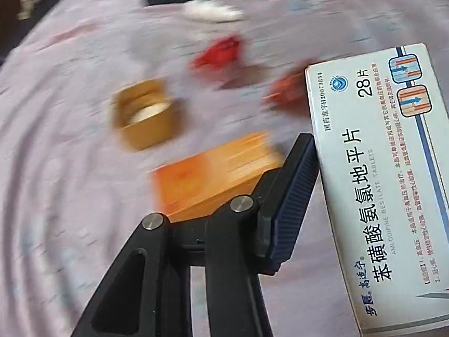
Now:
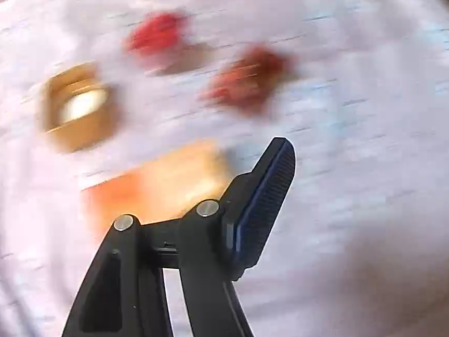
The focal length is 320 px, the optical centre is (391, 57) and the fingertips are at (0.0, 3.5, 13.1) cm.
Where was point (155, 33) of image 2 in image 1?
[214, 55]
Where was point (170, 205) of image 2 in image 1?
[229, 179]
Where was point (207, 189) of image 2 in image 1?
[263, 166]
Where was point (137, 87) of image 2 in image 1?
[201, 100]
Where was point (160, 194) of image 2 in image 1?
[220, 172]
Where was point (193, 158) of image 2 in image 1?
[251, 145]
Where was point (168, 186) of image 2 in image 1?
[227, 166]
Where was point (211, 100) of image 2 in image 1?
[267, 105]
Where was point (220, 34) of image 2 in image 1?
[274, 57]
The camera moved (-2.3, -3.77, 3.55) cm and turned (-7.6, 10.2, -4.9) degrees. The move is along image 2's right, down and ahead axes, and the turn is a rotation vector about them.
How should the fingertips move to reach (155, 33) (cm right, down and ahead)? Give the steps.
Match in image 1: (214, 55)
Lens distortion: noticeable, but triangulation still works here
With the camera's turn undone = (214, 55) rotated by (7.6, -10.2, 4.9) degrees = (130, -11)
Parallax in y = -11 - 33 = -44 px
Pixels from centre = -11 - 57 = -68 px
Depth = (focal length * move down - pixels from centre * move ahead) / parallax = (320 * (-3.77) - (-68) * 3.55) / (-44) = (-1206.4 - (-241.4)) / (-44) = -965 / (-44) = 21.9 cm
Right of the camera ~ -20.3 cm
Down from the camera ~ -2.1 cm
From the fingertips = (right, down, depth) - fingertips = (-20.3, -2.1, 21.9) - (0.0, 3.5, 13.1) = (-20.3, -5.6, 8.8) cm
Is that point where the fingertips would close? no
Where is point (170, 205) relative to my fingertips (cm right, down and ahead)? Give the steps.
Match in image 1: (229, 179)
Lens distortion: too large to triangulate
Estimated depth ~ 13.8 cm
Right of the camera ~ -12.9 cm
Down from the camera ~ 8.6 cm
From the fingertips = (right, down, depth) - fingertips = (-12.9, 8.6, 13.8) - (0.0, 3.5, 13.1) = (-12.9, 5.1, 0.7) cm
Is that point where the fingertips would close? no
